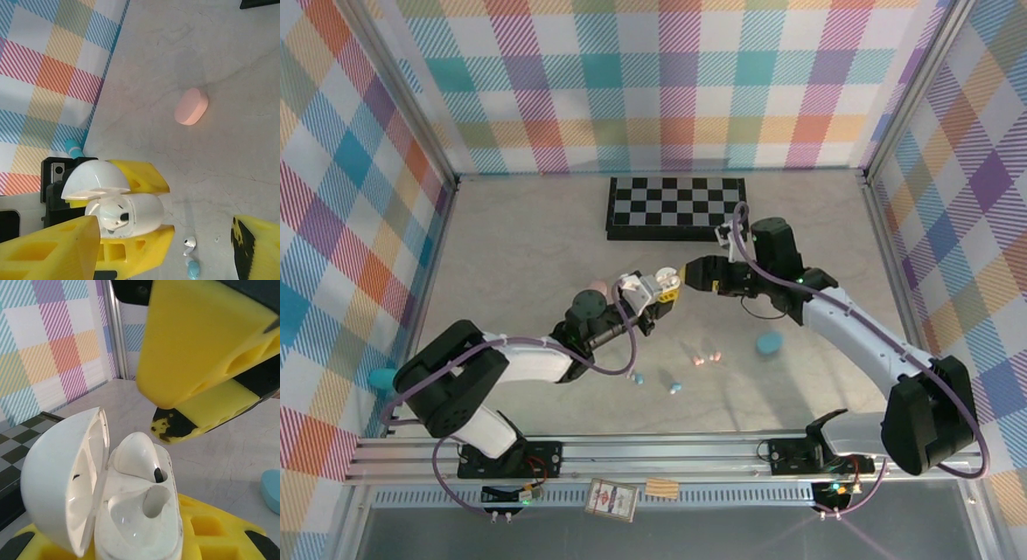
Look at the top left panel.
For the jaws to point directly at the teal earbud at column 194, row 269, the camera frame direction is down.
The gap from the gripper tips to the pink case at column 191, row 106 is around twenty-seven centimetres.
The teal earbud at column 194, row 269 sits thirty centimetres from the camera.
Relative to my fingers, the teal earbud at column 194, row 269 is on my right.
